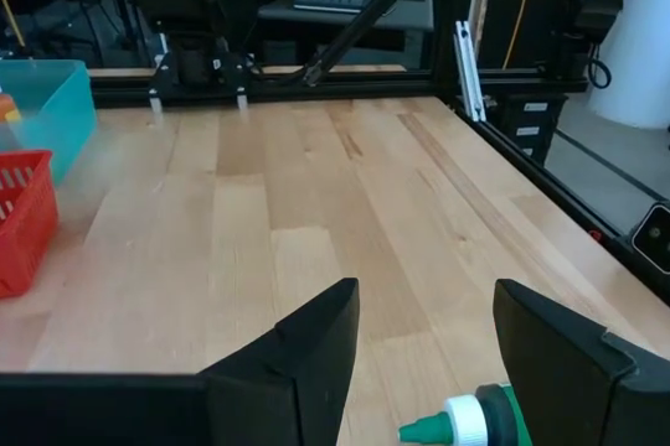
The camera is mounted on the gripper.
Taking x to grow rightward, would the offset dx = x_centre - x_object for the green squeeze bottle at (479,420) be negative or positive? Negative
To set a cup down right next to the red basket at (21,200), which side of the image should it go on, left or right? Left
